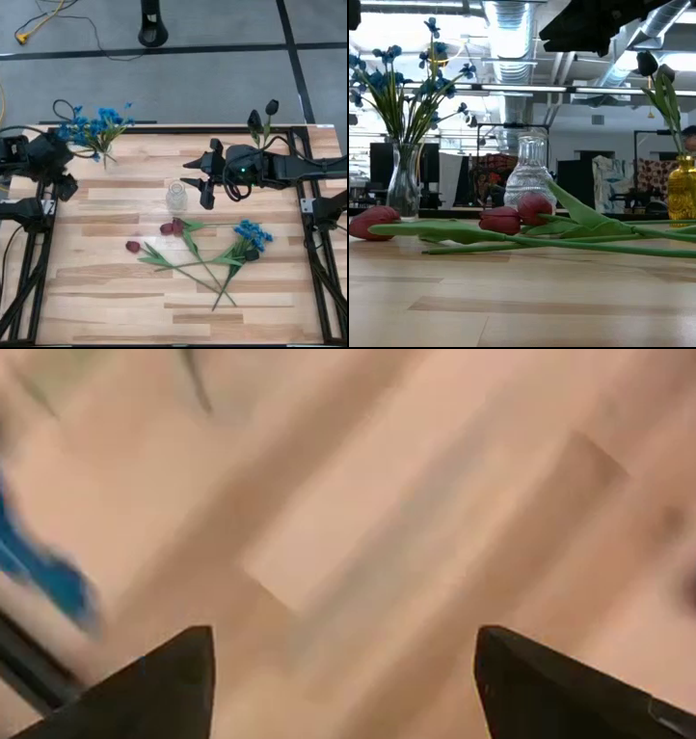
Roughly how far is the point at x=20, y=486 from the pale wooden tabletop at x=429, y=498 in the actual scene?
Answer:
23.6 cm
Between the point at x=66, y=517 and the point at x=51, y=571, what's the distance?
Answer:
3.2 cm
Estimate the camera's range to the point at x=66, y=517.
Answer:
31.5 cm
For this image, determine the depth of the point at x=207, y=356.
Answer:
33.1 cm
The point at x=488, y=429 is how far from the camera?
Answer:
34.2 cm
